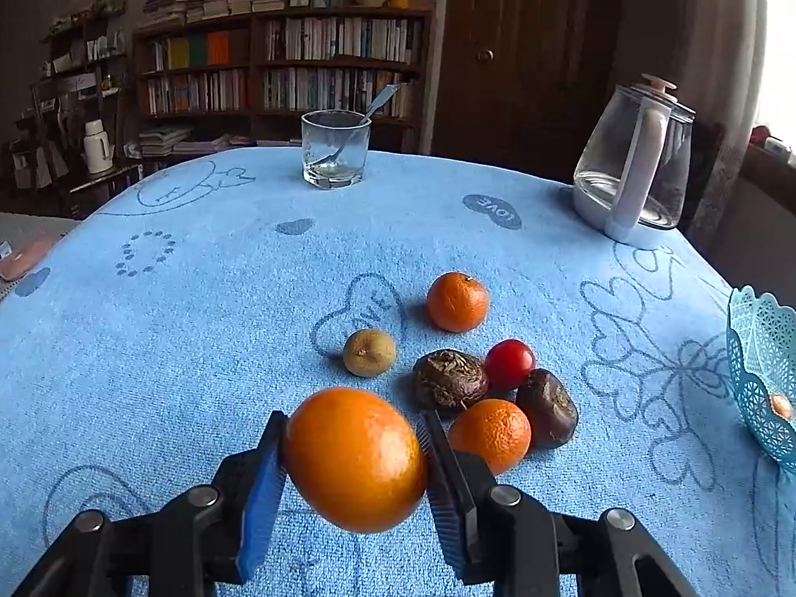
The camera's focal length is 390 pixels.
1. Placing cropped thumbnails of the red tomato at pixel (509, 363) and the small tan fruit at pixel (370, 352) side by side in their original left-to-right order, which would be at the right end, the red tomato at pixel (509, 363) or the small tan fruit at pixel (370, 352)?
the red tomato
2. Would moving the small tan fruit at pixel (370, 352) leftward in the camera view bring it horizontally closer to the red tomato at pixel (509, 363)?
no
